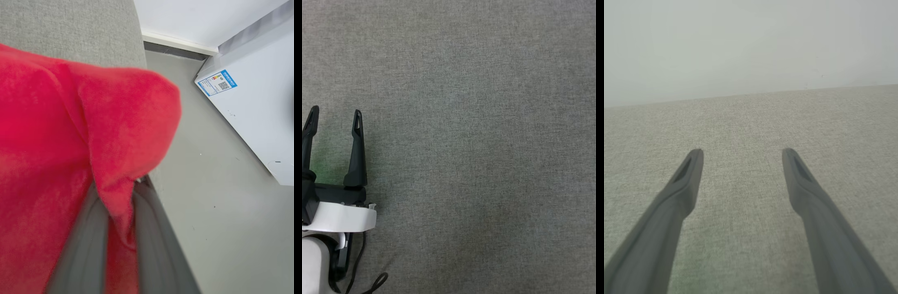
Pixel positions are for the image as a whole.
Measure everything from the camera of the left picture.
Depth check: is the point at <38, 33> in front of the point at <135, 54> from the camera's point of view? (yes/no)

yes

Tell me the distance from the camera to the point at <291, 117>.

63.1 cm

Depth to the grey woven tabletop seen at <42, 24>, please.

14.8 cm

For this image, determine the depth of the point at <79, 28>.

16.9 cm

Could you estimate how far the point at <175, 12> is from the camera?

49.2 cm

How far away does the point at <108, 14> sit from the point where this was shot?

19.5 cm

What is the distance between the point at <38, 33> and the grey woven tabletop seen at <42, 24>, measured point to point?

1.0 cm

